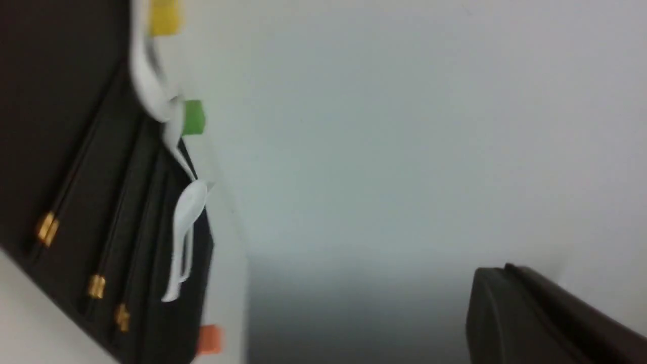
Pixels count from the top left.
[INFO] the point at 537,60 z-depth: 73.1 cm
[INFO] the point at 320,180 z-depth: 90.1 cm
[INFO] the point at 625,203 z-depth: 92.8 cm
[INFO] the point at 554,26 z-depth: 69.8 cm
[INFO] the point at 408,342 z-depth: 123.3 cm
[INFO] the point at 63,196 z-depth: 38.9 cm
